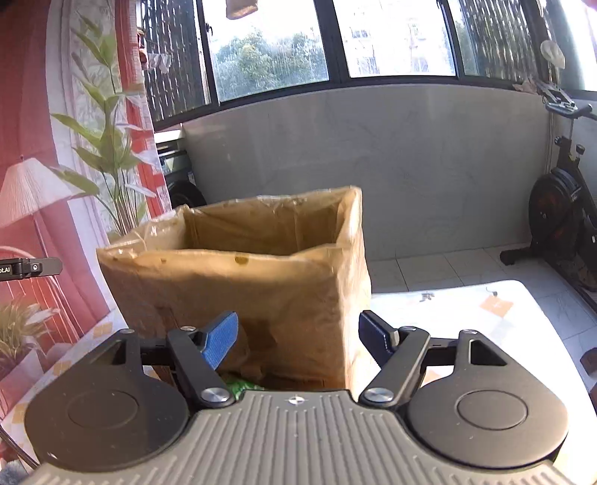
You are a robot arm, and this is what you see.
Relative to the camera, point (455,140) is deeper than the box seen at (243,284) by 103.3 cm.
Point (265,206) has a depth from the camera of 38.7 cm.
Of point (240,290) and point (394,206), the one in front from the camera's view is point (240,290).
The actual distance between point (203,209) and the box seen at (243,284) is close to 27.4 cm.
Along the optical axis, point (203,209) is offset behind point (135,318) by 13.8 cm.
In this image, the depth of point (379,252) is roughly 157.5 cm.
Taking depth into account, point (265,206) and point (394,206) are 121.6 cm apart.
